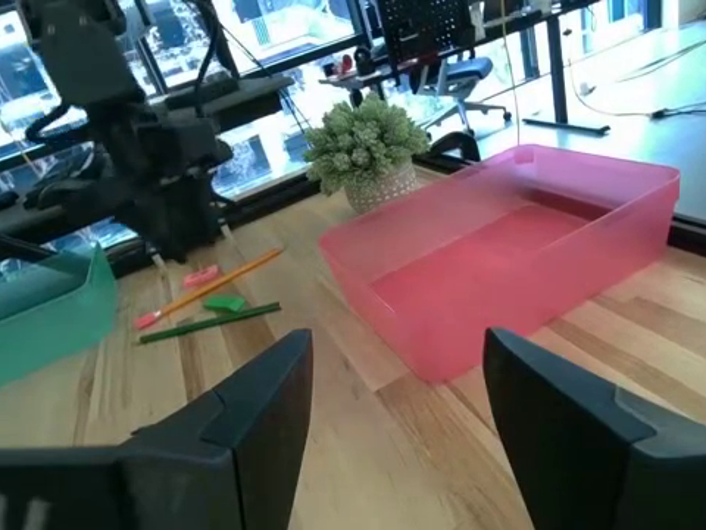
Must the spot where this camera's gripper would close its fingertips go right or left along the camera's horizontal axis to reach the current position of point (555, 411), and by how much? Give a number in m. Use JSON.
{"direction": "right", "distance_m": 0.020}

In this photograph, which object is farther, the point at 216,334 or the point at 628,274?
the point at 216,334

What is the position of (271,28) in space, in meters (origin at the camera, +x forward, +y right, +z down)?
(3.230, -0.552, -1.599)

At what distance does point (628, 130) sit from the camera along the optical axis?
2.878m

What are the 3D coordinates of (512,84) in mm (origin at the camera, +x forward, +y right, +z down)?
(3504, 1180, -1332)

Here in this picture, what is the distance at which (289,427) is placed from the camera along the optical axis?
0.267ft

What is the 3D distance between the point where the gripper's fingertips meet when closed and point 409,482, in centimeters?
19.7

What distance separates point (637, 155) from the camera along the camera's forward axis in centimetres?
254.9

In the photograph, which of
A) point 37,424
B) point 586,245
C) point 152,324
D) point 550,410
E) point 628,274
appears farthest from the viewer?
point 152,324

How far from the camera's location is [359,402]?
34.1 cm

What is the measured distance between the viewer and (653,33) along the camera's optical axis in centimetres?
417.7

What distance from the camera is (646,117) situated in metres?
2.979

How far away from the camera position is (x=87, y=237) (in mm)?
709

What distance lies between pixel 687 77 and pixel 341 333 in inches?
157.55

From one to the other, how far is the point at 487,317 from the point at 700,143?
2.852 metres

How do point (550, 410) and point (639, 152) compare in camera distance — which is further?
point (639, 152)

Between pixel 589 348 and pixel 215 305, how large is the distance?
37.8cm

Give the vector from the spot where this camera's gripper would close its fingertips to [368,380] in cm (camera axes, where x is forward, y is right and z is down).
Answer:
(25.0, 0.0, 6.8)

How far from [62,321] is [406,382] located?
0.404 m

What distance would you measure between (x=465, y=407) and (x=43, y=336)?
18.38 inches

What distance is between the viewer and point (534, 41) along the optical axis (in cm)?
346.3

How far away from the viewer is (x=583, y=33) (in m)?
3.861

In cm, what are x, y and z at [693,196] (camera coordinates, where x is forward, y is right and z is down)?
(206.2, 149.8, -30.1)

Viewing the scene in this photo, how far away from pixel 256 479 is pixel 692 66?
4.507m

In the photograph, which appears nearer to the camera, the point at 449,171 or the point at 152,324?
the point at 152,324

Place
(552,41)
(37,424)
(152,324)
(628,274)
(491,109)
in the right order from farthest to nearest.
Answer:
(491,109)
(552,41)
(152,324)
(37,424)
(628,274)

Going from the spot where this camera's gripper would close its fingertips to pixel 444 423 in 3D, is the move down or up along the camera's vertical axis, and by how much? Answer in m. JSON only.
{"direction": "down", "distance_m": 0.082}
